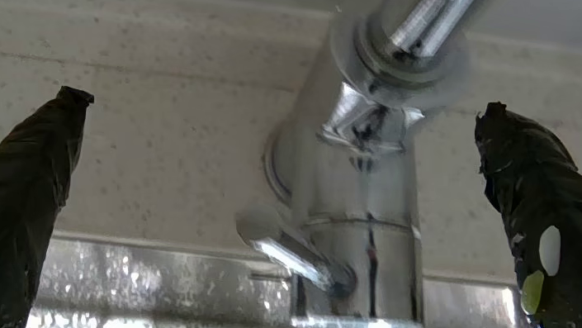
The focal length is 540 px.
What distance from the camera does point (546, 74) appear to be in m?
0.273

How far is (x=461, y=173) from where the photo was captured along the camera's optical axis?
270 mm

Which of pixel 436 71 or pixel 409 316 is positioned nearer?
pixel 436 71

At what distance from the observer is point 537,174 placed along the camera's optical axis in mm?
109

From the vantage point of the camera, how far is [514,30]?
0.845 ft

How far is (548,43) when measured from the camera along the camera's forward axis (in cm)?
26.4

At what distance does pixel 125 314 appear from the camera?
40.2cm

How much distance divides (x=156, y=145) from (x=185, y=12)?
0.062 meters

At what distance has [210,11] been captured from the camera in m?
0.236

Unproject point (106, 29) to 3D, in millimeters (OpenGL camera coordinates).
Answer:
(-85, 62, -237)

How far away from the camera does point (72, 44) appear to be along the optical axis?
0.795 feet

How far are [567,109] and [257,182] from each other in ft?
0.525

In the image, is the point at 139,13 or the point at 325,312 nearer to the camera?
the point at 325,312

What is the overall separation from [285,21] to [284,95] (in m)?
0.037

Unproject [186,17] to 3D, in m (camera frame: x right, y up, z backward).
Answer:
(-0.047, 0.065, -0.237)

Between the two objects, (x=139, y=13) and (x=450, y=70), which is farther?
(x=139, y=13)

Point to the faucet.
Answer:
(355, 202)

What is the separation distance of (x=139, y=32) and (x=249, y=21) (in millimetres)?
51
